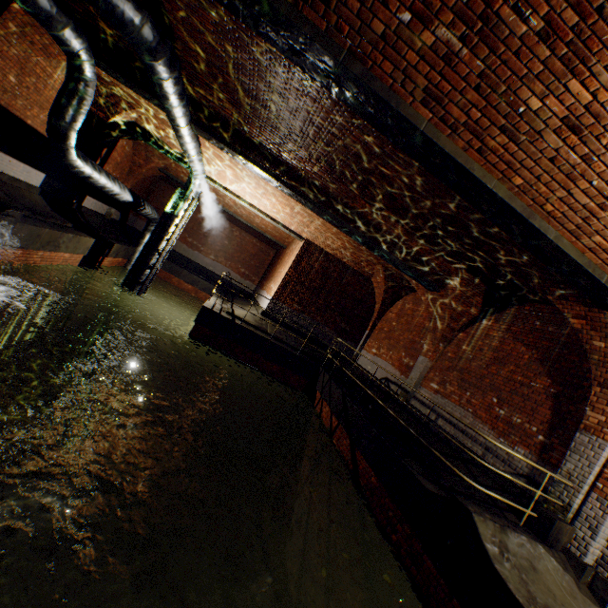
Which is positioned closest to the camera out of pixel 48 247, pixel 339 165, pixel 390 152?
pixel 390 152

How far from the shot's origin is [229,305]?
13.7 meters

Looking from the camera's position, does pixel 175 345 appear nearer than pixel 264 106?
No

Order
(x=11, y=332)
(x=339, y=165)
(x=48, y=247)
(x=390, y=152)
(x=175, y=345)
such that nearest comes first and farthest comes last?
(x=390, y=152) < (x=339, y=165) < (x=48, y=247) < (x=11, y=332) < (x=175, y=345)

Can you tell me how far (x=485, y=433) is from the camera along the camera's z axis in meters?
7.32

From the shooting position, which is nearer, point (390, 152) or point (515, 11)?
point (515, 11)

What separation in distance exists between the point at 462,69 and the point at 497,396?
283 inches

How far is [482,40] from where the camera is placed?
284 cm

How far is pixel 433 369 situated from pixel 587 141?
307 inches

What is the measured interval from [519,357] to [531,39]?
6962 mm

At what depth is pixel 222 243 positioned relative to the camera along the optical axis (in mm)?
22375

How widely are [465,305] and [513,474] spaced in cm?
459

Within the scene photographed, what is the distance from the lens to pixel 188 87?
6789mm

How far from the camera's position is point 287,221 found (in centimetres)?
1304

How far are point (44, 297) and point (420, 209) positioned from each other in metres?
12.2

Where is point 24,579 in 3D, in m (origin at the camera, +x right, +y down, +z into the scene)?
(-5.25, 5.16, 5.71)

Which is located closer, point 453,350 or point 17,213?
point 17,213

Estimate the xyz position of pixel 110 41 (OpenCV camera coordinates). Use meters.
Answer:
(-4.19, -5.69, 6.59)

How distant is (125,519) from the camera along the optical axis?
25.6 ft

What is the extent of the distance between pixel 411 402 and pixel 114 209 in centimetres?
1747

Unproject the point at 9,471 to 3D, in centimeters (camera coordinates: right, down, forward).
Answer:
(-701, 400, 725)

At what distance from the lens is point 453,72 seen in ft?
10.5

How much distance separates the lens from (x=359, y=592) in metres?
5.52
